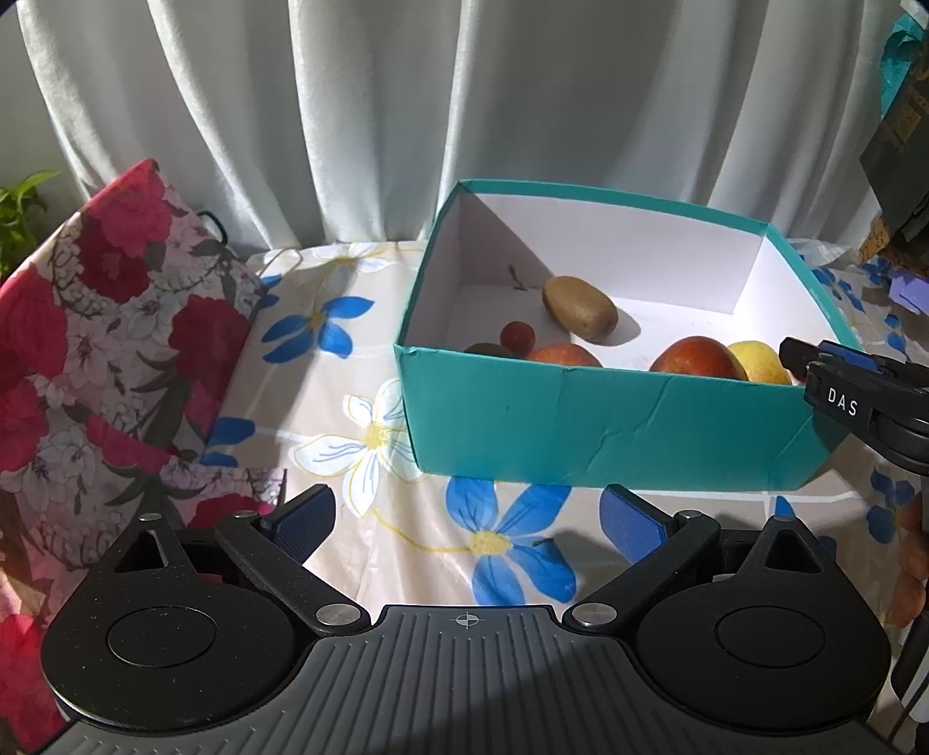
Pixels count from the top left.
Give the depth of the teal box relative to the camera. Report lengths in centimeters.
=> 21.4
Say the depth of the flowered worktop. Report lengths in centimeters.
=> 34.2
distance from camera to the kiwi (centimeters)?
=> 33.1
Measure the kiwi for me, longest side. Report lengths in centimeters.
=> 6.9
